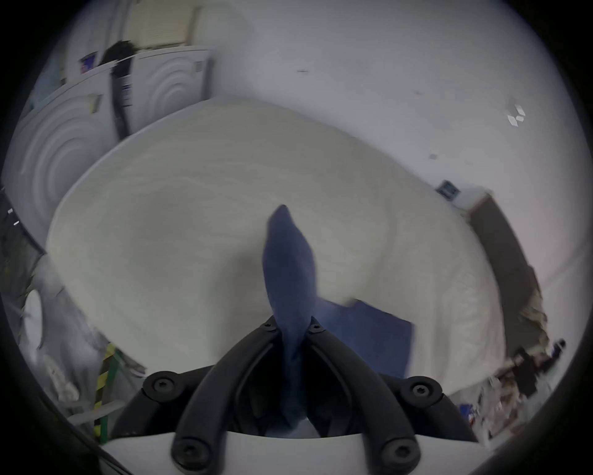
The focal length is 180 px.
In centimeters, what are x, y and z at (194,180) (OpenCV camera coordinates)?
(-24.1, -13.7, 35.5)

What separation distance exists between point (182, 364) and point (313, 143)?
74.8cm

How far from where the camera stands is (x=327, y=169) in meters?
0.541

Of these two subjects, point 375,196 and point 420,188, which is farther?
point 420,188

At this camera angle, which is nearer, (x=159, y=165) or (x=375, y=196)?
(x=159, y=165)

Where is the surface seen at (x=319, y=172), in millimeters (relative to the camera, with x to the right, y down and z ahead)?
(68, -202, 511)

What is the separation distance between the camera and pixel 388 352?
27.1 cm

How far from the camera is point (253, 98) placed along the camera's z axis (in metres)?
0.882

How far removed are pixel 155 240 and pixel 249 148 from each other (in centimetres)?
37.5

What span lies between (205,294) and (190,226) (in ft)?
0.444

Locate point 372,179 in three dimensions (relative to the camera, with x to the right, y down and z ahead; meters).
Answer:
(0.292, -0.228, 0.619)

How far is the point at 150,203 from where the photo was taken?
11.34 inches

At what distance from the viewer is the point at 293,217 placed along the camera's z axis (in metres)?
0.382

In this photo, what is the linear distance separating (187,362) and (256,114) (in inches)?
34.97

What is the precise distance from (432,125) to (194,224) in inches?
50.34

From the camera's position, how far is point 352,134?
93.3 cm

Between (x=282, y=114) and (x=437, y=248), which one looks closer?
(x=437, y=248)

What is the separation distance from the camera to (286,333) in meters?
0.087

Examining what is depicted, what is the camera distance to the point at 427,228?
0.585 metres

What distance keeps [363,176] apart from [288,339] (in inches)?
25.50

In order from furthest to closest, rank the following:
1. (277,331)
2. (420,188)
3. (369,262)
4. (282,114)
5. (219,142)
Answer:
(420,188), (282,114), (219,142), (369,262), (277,331)

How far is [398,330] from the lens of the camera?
0.997 feet

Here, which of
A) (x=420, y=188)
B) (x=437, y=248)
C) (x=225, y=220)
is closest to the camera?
(x=225, y=220)
